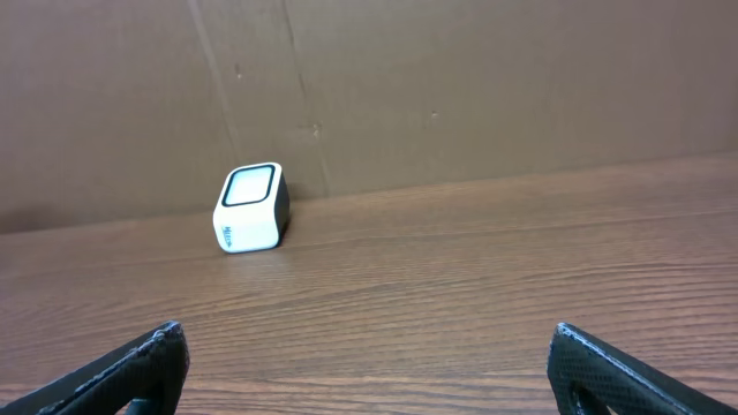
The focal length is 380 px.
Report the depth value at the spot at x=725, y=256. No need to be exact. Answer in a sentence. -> The distance between the lens and the spot at x=725, y=256 is 0.36 m.
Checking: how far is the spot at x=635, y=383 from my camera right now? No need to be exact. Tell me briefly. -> The camera depth at the spot at x=635, y=383 is 0.06 m.
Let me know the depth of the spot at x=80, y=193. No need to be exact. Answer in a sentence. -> In camera coordinates, the spot at x=80, y=193 has a depth of 0.75 m.
